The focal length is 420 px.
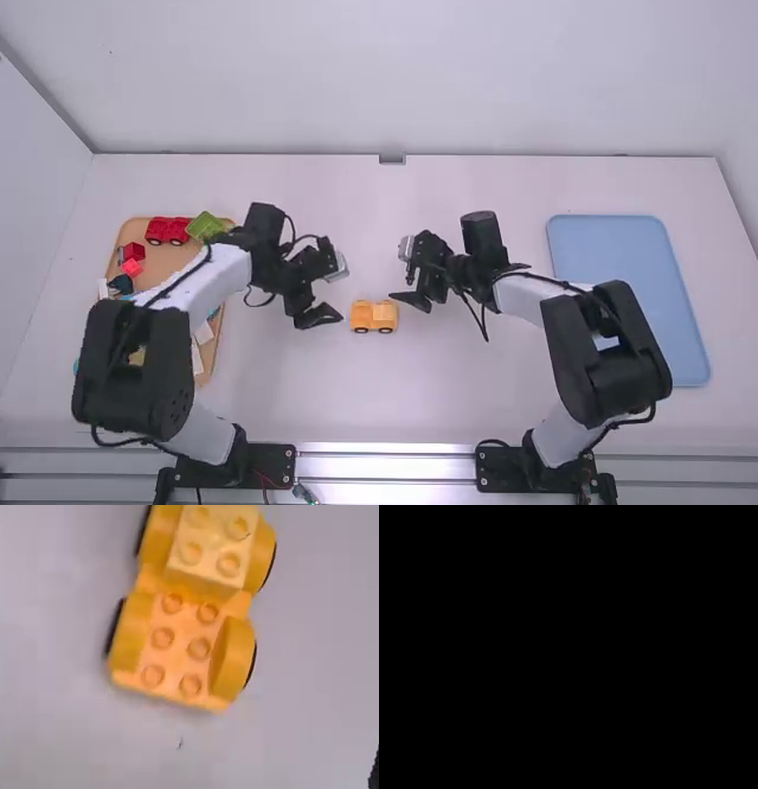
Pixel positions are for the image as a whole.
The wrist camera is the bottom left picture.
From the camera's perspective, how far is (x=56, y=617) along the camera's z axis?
0.184m

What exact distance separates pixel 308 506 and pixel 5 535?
152 millimetres

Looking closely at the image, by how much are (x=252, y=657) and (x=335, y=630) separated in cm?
6.5

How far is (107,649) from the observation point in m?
0.181

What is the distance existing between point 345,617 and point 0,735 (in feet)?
0.553

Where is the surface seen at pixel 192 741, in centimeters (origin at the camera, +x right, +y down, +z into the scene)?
(0.1, 4.1, 18.8)

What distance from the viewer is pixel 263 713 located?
197 millimetres

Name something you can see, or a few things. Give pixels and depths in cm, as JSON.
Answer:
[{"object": "paler yellow block", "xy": [213, 541], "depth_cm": 16.2}]

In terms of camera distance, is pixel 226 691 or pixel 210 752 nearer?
pixel 226 691

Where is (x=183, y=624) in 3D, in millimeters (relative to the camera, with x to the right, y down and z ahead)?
(-3, -9, 172)

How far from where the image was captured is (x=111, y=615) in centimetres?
18.9

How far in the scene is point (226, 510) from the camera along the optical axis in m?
0.165

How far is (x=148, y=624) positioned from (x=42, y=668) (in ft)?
0.175

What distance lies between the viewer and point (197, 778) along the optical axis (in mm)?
186

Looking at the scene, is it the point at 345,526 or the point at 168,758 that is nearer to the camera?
the point at 168,758

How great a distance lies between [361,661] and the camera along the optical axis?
0.698 feet

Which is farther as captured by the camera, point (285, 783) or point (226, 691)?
point (285, 783)

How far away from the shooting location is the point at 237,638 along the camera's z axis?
0.548 ft
